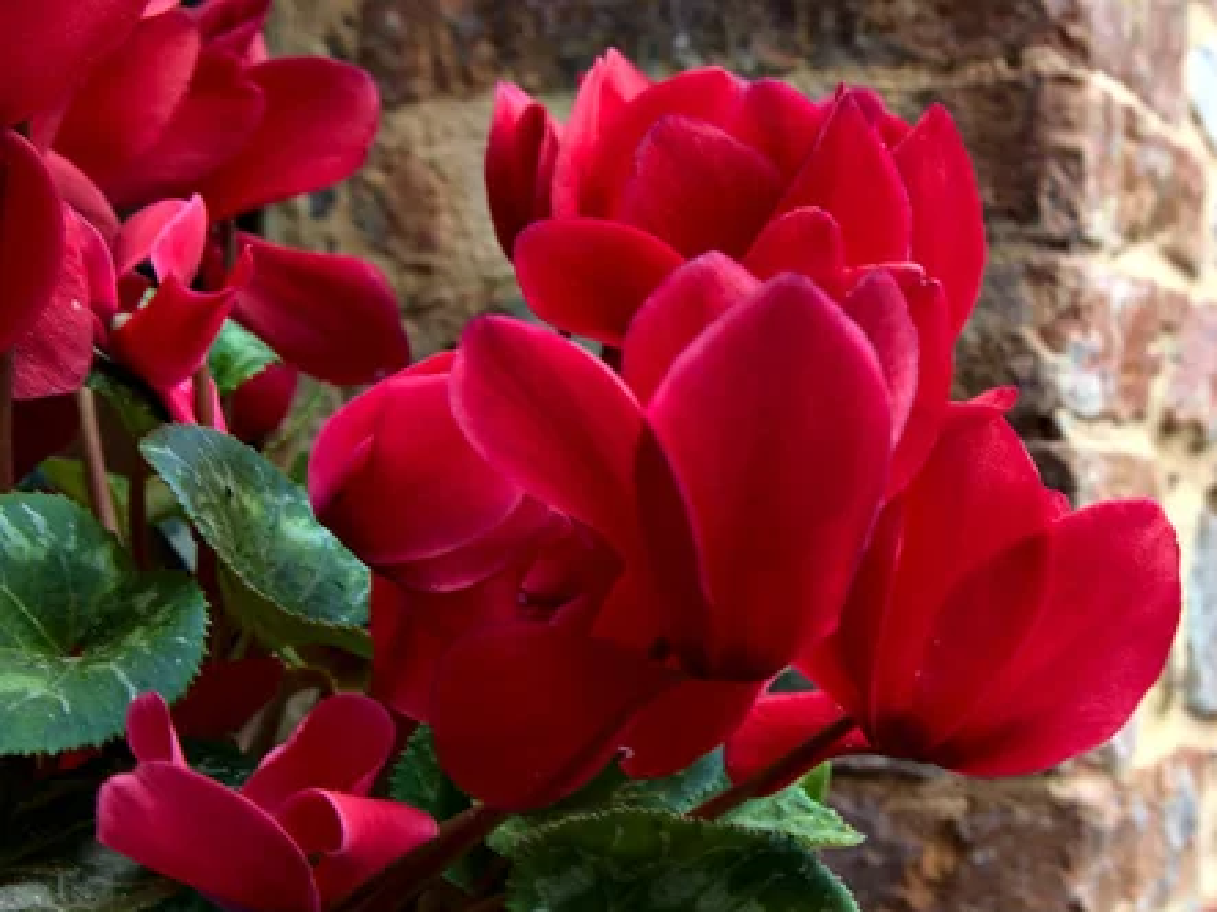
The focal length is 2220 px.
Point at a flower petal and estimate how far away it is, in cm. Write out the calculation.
Location: (773, 471)
Edges: (759, 677), (789, 276)
Apparent span = sqrt((789 - 759)**2 + (677 - 276)**2) = 402 px
Actual span ~ 4.5 cm
Depth = focal length * actual span / apparent span = 2220 * 4.5 / 402 = 24.9 cm
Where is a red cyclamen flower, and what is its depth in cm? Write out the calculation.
Location: (723, 190)
Edges: (487, 185), (976, 190)
Apparent span = sqrt((976 - 487)**2 + (190 - 185)**2) = 489 px
Actual span ~ 6.5 cm
Depth = focal length * actual span / apparent span = 2220 * 6.5 / 489 = 29.5 cm
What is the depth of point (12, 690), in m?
0.28
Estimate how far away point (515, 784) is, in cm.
27.4
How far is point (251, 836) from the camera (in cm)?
26.1
